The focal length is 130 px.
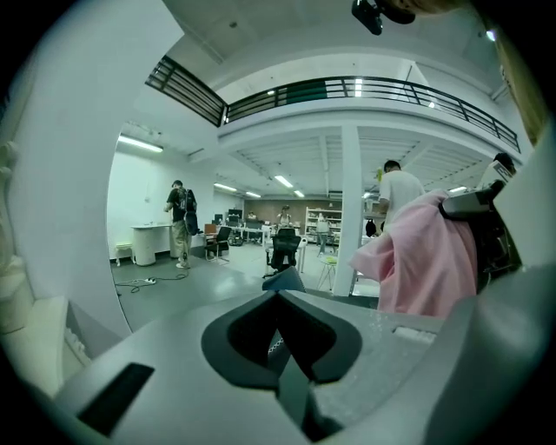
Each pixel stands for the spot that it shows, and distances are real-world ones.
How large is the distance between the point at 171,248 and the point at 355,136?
415.8cm

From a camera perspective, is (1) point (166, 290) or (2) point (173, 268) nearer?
(1) point (166, 290)

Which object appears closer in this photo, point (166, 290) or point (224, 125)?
point (166, 290)

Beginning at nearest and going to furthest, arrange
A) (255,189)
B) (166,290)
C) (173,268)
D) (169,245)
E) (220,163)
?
(166,290) < (173,268) < (169,245) < (220,163) < (255,189)

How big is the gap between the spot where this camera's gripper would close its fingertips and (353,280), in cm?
198.9

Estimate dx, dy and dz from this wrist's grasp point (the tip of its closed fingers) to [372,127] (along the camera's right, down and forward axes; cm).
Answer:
(136.0, -147.0, 131.6)

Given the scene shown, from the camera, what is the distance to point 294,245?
7.955 feet

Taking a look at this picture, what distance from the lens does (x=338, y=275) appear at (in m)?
1.712

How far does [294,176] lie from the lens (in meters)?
4.742

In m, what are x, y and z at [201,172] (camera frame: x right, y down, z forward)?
(-2.382, -1.616, 3.634)

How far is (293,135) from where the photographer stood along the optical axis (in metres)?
1.951

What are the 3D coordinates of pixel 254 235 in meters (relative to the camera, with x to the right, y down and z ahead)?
(-1.147, 0.536, 6.387)

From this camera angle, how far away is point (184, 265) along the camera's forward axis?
215.5 cm

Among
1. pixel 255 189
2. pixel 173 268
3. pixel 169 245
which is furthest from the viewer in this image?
pixel 255 189

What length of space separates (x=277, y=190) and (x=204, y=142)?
3695mm

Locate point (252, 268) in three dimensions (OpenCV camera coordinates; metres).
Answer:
(-0.669, 1.155, 3.267)

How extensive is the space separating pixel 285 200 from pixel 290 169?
1.744m

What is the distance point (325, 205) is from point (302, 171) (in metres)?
1.782

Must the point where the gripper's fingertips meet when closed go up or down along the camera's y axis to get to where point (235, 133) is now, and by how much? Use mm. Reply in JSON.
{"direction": "up", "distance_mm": 1861}

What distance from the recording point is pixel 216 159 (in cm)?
353.5

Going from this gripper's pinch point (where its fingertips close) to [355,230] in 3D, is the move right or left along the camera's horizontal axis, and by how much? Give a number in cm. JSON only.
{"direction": "right", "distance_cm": 101.6}

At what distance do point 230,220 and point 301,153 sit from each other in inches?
167.32

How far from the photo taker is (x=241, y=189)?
551.8cm

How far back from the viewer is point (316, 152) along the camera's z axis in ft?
9.515

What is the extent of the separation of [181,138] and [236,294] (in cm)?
329.2

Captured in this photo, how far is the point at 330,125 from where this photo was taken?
1612mm
